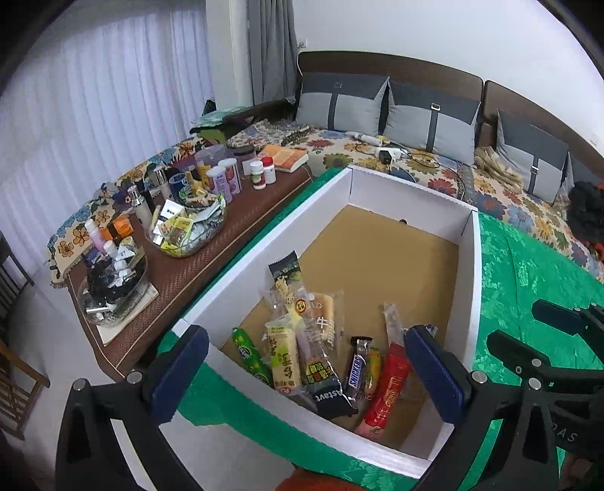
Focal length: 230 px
With the spot at (x=338, y=449) as zero, what's the depth of the spot at (x=213, y=119)?
[1] 77 inches [2] 47 inches
[2]
depth from camera for the spot at (x=453, y=363)
[1] 4 inches [2] 3 inches
[2]
Between the spot at (x=267, y=121) and the spot at (x=309, y=413), which is further from where the shot was taken?
[1] the spot at (x=309, y=413) [2] the spot at (x=267, y=121)
[2]
Guess how far the spot at (x=445, y=115) is from the lens.
[1] 22 inches [2] 39 inches
[2]
What's the length of the vector from the spot at (x=139, y=319) to the spot at (x=267, y=121)?
[1] 153 inches [2] 97 inches [3] 239 inches [4] 62 inches
[4]
Depth to the spot at (x=139, y=319), please.
[1] 151 inches [2] 36 inches [3] 18 inches [4] 74 inches
[3]
